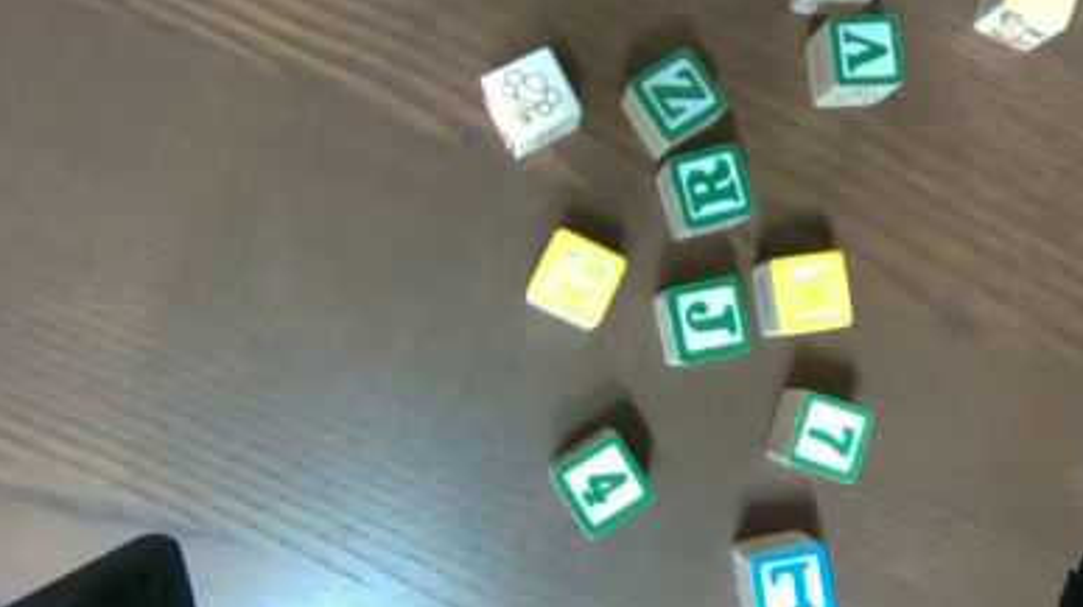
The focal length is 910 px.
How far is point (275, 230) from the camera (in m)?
0.368
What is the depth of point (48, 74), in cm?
36.4
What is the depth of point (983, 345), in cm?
39.8
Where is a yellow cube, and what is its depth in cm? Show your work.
Position in the image: (580, 269)
Opposite edges: (557, 318), (593, 245)
Apparent span = √((593 − 557)² + (318 − 245)²) = 81 px
Physical span ≈ 3.1 cm
Depth = focal length × physical span / apparent span = 910 × 3.1 / 81 = 34.8 cm
